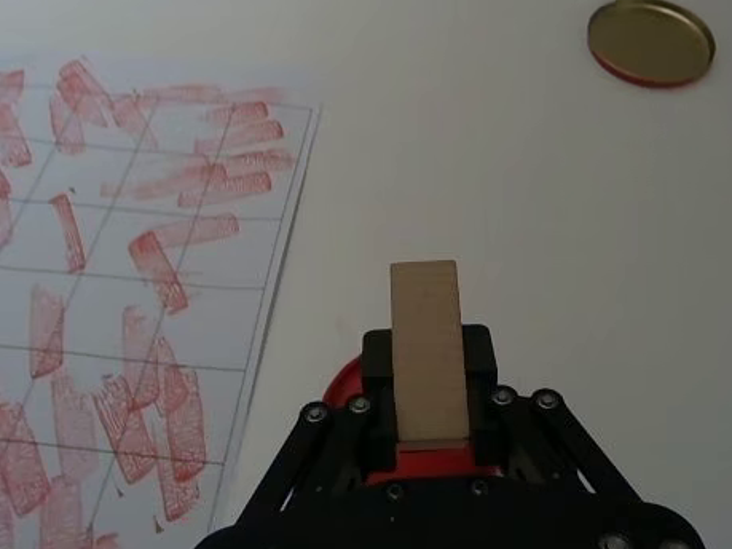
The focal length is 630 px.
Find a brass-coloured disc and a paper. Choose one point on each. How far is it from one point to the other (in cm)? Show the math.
Brass-coloured disc: pixel (651, 42), depth ≈ 33.1 cm
Paper: pixel (98, 216), depth ≈ 27.4 cm
Offset across the image ≈ 27.9 cm
Depth offset = 33.1 - 27.4 = 5.7 cm
Straight-line distance = sqrt(offset across the image^2 + depth offset^2) = sqrt(27.9^2 + 5.7^2) = 28.5 cm
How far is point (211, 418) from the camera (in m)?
0.229
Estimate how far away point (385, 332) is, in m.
0.167
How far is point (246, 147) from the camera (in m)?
0.295
